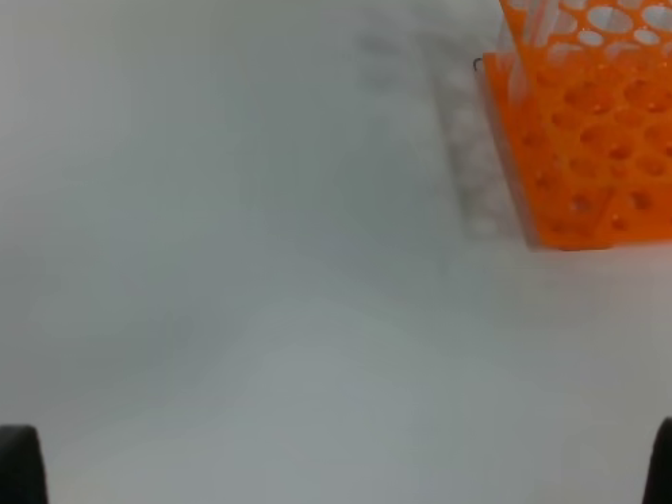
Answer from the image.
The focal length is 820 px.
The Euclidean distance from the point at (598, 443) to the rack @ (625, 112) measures 158 millimeters.
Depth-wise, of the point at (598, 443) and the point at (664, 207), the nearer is the point at (598, 443).
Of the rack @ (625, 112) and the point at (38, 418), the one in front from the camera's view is the point at (38, 418).
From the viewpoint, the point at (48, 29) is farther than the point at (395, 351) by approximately 116 millimeters.
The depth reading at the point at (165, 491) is 308 millimeters.
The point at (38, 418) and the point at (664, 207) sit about 297 millimeters from each other.
